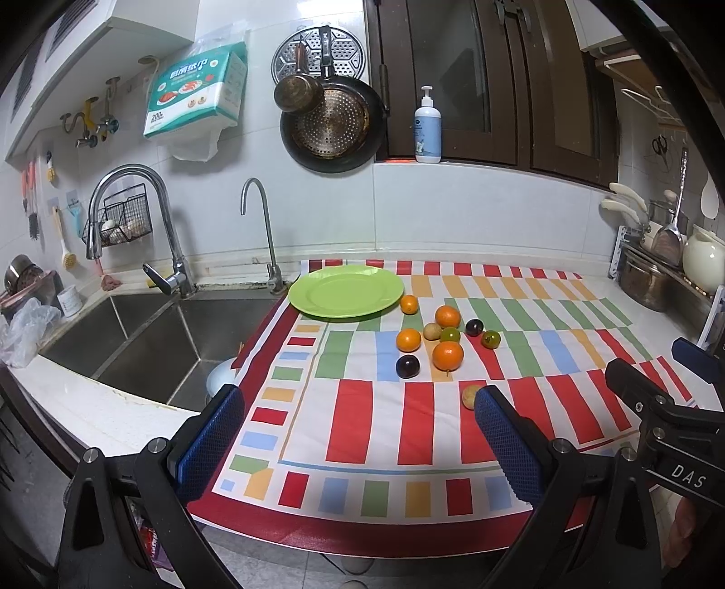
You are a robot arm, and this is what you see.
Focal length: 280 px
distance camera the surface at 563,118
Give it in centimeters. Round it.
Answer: 46 cm.
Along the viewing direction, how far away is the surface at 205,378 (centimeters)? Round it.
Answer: 64 cm.
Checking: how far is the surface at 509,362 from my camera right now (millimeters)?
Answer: 343 mm.
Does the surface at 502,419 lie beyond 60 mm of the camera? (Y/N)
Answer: Y.
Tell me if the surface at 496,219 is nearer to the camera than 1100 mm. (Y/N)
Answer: Y.
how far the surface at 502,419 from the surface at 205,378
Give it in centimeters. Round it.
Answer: 73 cm.
